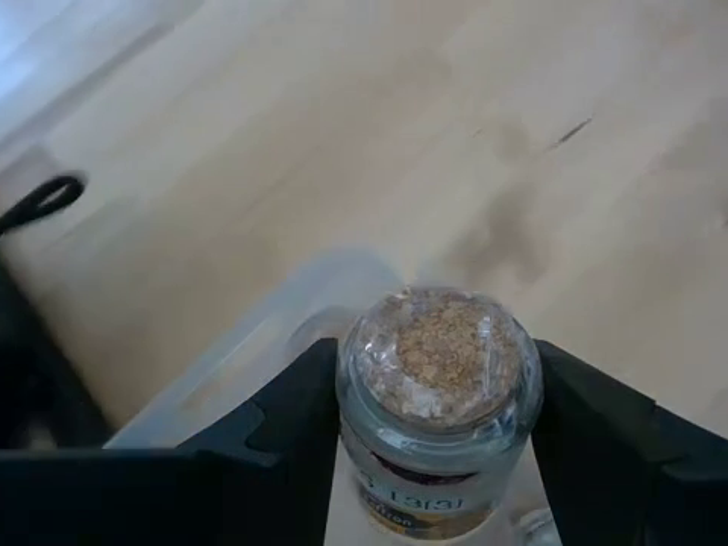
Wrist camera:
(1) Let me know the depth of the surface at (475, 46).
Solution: about 11.4 inches
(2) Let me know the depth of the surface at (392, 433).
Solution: about 3.3 inches
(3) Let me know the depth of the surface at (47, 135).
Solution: about 12.6 inches
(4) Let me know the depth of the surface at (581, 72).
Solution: about 10.8 inches
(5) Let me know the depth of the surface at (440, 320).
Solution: about 3.6 inches
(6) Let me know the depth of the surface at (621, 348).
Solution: about 9.2 inches
